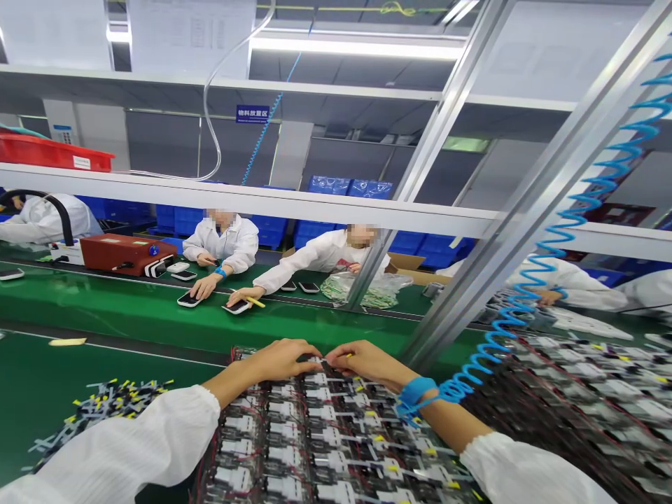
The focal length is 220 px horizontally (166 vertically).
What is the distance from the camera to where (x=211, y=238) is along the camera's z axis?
103.1 cm

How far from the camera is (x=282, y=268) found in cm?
83.0

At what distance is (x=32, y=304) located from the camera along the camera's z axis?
53.4cm

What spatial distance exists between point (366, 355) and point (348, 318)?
22.14 inches

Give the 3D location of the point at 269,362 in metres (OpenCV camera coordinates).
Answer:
(-0.097, 0.223, 0.318)

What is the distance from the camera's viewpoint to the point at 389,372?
0.337 m

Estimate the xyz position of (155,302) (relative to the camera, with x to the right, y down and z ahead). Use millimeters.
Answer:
(-599, 230, 600)

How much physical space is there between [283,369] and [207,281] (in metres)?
0.515

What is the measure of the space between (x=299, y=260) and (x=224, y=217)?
44.1 cm

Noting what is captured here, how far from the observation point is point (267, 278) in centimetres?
75.0

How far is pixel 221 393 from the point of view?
0.247 metres

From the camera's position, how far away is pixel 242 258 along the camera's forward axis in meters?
0.899

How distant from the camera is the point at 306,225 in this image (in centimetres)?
380.0

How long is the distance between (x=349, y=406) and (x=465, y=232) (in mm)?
399

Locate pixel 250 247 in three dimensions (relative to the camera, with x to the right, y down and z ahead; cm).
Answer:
(-38.8, -2.7, 97.0)

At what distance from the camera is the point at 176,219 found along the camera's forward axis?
315.0 cm
